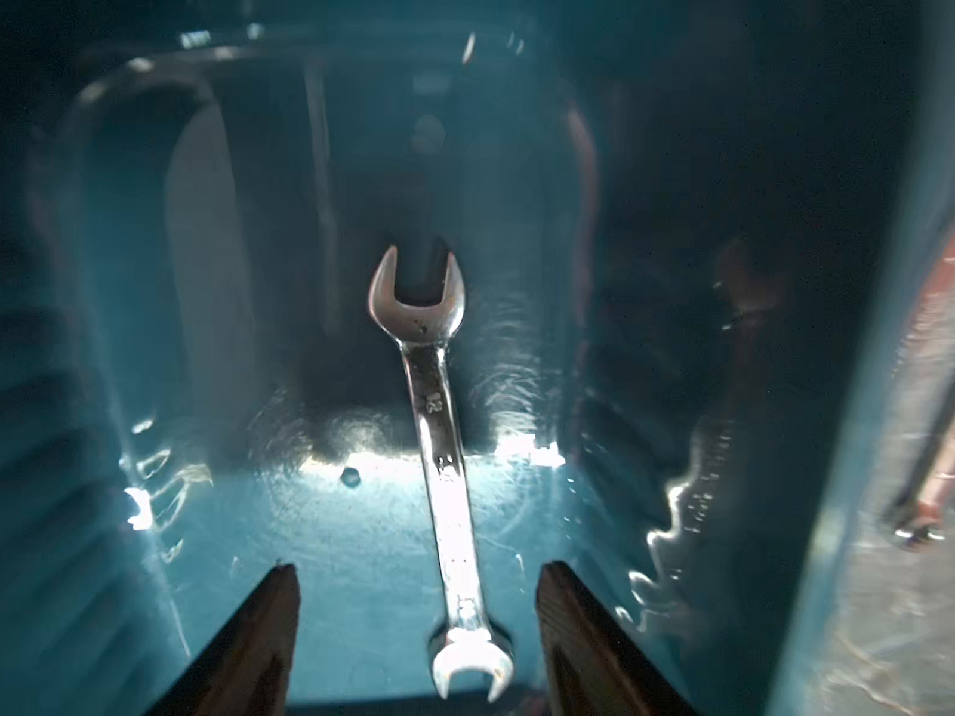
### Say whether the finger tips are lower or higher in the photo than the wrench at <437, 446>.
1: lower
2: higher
1

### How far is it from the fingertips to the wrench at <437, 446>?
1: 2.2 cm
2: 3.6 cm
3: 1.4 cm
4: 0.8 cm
2

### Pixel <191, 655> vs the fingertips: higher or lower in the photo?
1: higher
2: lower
2

